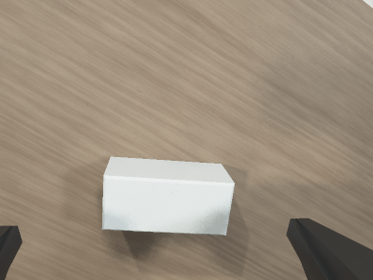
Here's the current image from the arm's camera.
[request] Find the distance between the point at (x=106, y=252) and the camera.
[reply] I'd say 170 mm.
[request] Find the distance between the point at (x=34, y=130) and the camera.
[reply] I'd say 147 mm.
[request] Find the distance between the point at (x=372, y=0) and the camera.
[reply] I'd say 152 mm.
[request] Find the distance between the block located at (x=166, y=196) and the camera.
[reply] I'd say 134 mm.
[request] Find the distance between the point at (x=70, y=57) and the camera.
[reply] I'd say 141 mm.
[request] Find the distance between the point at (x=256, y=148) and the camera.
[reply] I'd say 164 mm.
